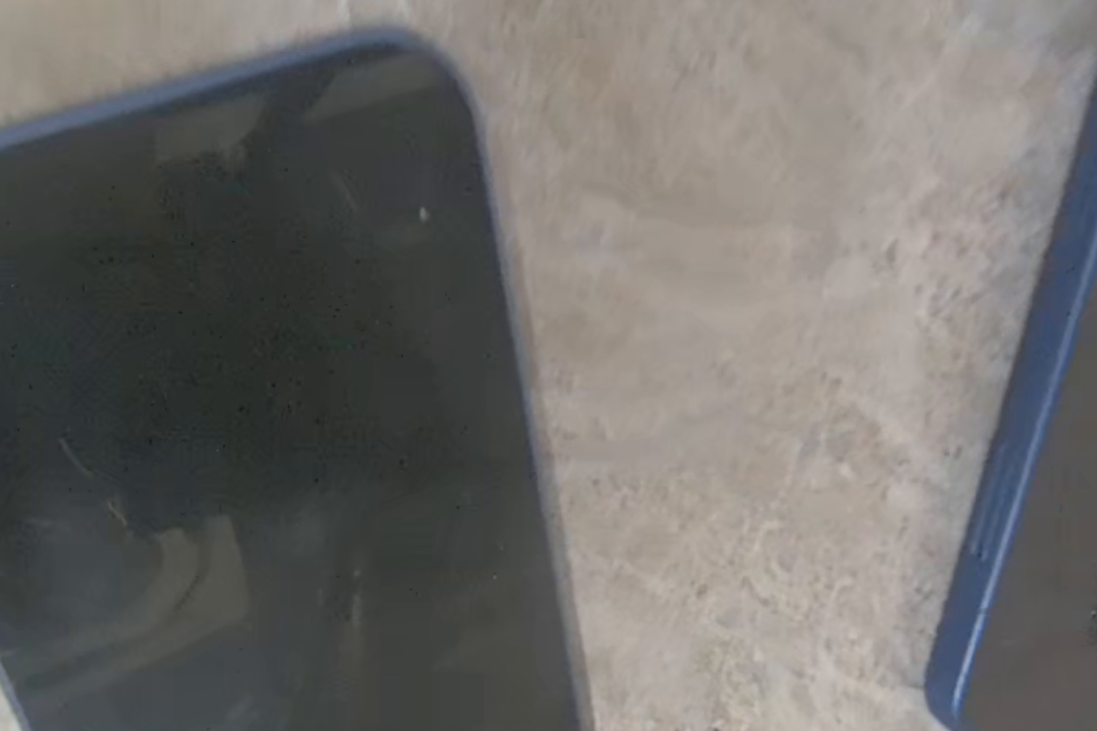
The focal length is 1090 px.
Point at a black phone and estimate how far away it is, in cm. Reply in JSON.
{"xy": [177, 316], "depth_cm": 12.1}
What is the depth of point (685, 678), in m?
0.169
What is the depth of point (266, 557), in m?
0.134
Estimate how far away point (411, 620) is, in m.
0.142
